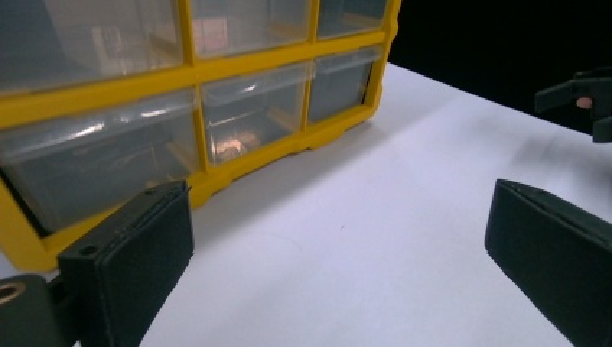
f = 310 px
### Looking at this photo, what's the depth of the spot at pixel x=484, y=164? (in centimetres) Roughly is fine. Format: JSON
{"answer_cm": 38}

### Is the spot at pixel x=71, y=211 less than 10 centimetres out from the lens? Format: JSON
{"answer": false}

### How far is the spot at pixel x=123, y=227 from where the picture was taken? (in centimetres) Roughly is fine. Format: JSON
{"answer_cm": 7}

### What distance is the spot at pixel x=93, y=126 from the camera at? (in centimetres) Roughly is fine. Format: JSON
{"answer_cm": 18}

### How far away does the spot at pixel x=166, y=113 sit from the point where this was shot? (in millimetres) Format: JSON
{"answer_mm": 211}

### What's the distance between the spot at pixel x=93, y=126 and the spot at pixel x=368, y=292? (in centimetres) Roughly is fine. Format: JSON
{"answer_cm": 21}

